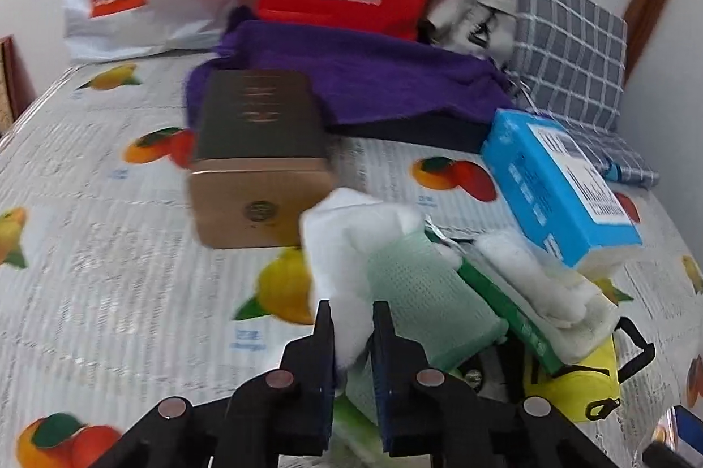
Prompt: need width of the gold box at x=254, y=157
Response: 0.07 m

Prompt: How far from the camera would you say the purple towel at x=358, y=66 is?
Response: 0.41 m

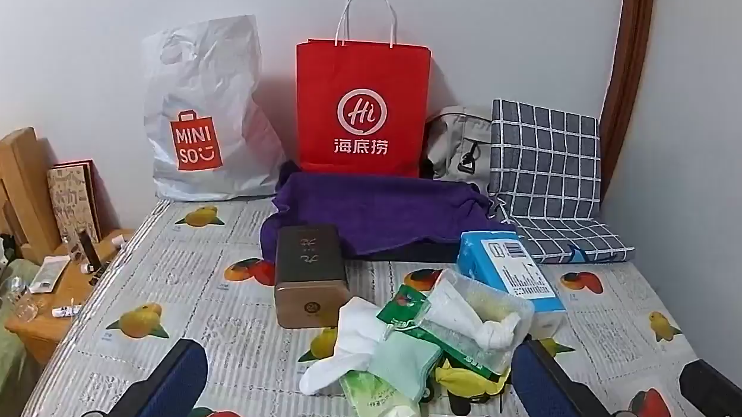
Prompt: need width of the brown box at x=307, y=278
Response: 0.08 m

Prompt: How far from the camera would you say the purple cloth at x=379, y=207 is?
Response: 0.63 m

